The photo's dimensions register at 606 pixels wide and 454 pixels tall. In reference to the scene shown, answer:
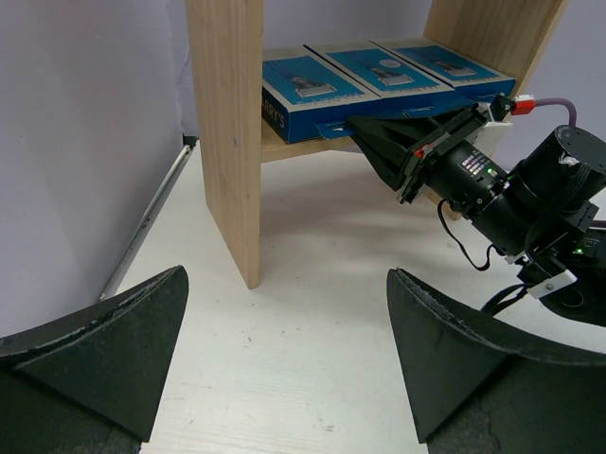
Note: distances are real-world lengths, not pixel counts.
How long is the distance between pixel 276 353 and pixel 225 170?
0.227 m

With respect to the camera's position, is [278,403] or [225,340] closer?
[278,403]

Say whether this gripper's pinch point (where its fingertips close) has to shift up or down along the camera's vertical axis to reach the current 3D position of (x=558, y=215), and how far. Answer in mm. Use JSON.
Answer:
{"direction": "up", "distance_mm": 30}

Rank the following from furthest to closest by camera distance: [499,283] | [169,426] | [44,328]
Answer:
[499,283], [169,426], [44,328]

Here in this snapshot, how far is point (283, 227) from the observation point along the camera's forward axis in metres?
0.602

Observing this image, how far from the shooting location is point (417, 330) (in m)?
0.112

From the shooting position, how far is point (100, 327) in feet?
0.279

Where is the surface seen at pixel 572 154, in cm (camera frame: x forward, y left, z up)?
(27.0, -19.9, 5.6)

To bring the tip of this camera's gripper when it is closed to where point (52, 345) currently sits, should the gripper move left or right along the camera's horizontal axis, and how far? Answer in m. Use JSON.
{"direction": "left", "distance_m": 0.043}

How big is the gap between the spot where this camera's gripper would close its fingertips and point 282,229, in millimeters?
449

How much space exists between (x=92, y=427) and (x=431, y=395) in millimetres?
83

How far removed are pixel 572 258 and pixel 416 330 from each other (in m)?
0.263

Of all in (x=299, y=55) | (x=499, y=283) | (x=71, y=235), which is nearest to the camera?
(x=71, y=235)

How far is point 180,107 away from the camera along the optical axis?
748mm

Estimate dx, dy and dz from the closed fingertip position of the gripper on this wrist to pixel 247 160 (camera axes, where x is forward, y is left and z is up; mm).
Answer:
(217, 48, 87)

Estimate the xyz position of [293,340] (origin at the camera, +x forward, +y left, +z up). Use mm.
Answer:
(454, 10, -134)

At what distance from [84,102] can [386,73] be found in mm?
364

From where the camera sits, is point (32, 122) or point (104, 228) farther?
point (104, 228)

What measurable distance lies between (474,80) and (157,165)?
1.735 feet

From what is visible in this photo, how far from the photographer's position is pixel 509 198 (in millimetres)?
322

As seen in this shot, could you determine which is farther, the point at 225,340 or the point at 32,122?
the point at 225,340

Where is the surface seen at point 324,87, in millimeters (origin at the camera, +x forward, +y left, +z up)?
(409, -26, 159)

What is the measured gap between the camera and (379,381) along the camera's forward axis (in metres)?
0.425

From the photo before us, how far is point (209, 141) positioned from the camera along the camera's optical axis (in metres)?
0.483

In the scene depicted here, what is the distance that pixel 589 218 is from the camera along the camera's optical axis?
0.304 m

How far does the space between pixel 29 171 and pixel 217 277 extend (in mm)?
249

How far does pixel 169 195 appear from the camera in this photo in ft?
2.101
